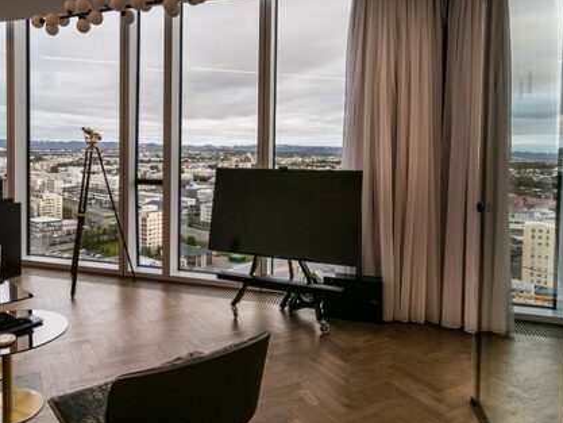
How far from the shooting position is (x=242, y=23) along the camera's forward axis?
213 inches

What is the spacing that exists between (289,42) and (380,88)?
110cm

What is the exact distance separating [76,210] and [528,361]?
4803mm

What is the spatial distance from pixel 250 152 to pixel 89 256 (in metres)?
2.24

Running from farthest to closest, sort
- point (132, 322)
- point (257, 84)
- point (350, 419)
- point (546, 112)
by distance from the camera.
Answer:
point (257, 84) > point (132, 322) > point (350, 419) > point (546, 112)

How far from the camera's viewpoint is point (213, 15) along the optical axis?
5.52m

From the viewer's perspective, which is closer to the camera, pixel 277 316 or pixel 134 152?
pixel 277 316

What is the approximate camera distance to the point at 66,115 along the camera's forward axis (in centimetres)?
609

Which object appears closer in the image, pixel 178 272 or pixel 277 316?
pixel 277 316

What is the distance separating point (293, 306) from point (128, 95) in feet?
9.29

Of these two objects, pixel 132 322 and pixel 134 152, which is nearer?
pixel 132 322

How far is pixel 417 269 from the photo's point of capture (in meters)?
4.59

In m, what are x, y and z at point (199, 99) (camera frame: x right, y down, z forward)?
(-0.85, -1.11, 5.61)

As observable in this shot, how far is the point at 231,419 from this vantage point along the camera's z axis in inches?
72.6

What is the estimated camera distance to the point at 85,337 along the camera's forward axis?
3788 mm

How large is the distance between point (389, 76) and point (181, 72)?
2137 mm

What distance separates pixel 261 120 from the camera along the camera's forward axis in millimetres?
5290

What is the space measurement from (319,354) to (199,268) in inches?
92.1

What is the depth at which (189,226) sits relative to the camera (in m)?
5.72

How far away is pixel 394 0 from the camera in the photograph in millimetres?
4616

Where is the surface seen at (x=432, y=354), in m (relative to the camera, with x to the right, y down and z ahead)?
(0.97, 0.95, 3.85)

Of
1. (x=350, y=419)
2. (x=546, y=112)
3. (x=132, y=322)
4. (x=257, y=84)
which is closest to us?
(x=546, y=112)

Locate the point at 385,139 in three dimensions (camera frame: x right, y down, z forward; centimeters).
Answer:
(79, -56, 463)
